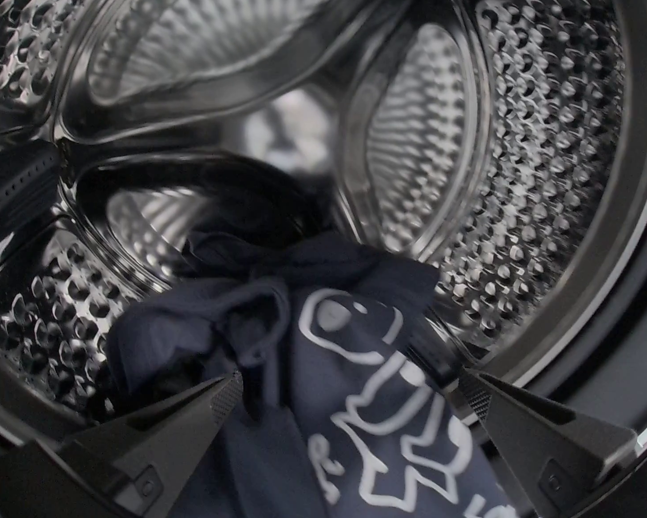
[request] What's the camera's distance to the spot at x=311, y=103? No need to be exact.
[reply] About 0.16m.
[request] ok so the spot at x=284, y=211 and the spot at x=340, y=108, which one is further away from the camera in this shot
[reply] The spot at x=284, y=211.
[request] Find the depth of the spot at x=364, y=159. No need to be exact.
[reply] About 0.20m.
